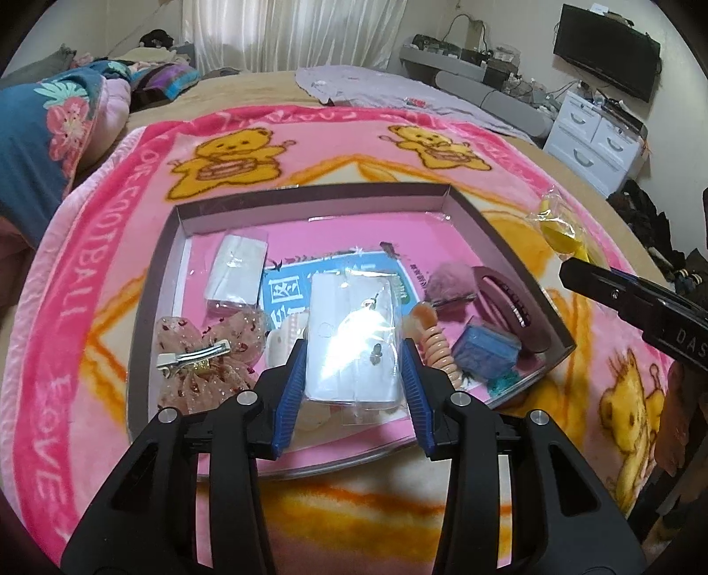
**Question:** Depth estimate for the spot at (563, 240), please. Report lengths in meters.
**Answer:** 0.120 m

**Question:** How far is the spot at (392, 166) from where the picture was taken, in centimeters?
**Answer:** 37.9 cm

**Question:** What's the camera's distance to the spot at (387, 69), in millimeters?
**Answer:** 2157 mm

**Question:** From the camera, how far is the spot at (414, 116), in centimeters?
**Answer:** 56.0 cm

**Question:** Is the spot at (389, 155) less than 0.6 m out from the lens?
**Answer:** yes

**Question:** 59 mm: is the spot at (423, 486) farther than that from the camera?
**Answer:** yes

